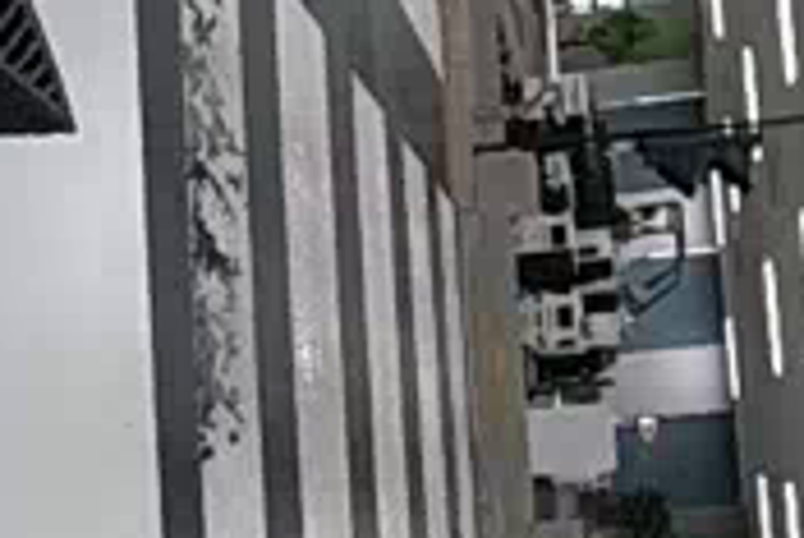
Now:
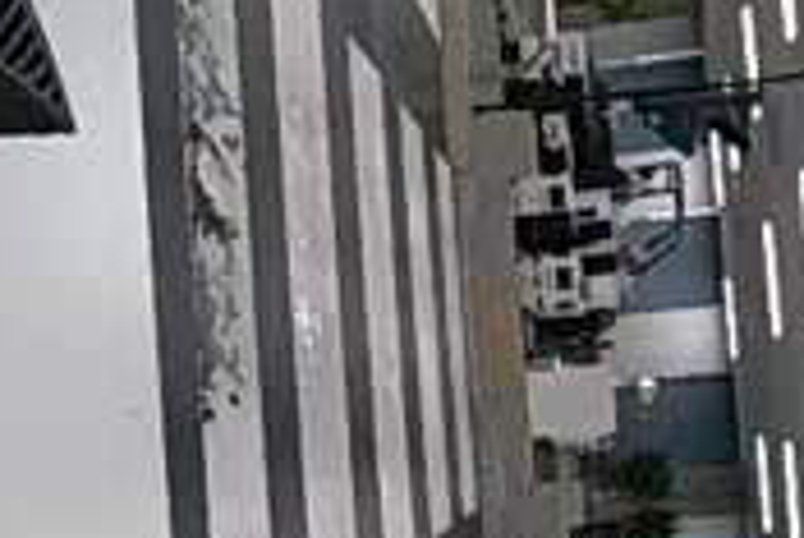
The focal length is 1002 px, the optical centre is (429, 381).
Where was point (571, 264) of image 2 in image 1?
[573, 302]
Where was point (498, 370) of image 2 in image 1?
[498, 407]
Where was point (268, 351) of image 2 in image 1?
[268, 388]
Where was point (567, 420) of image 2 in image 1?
[567, 458]
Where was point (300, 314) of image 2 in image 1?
[301, 351]
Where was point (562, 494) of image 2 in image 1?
[562, 532]
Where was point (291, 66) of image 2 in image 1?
[295, 105]
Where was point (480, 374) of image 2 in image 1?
[480, 411]
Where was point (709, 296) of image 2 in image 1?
[710, 335]
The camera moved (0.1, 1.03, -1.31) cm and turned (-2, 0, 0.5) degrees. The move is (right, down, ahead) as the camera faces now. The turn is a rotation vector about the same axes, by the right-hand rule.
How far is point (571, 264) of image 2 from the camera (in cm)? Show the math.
Same point in image 1: (573, 302)
Lens distortion: small
With the camera's turn undone = (573, 302) rotated by (2, 0, -0.5) degrees = (573, 265)
Parallax in x = 573 - 571 = 2 px, too small to triangulate
Estimated depth ≈ 923.7 cm
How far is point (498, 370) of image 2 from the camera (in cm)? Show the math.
Same point in image 1: (498, 407)
Lens distortion: small
With the camera's turn undone = (498, 407) rotated by (2, 0, -0.5) degrees = (498, 371)
Parallax in y = 371 - 370 = 1 px, too small to triangulate
Estimated depth ≈ 728.4 cm
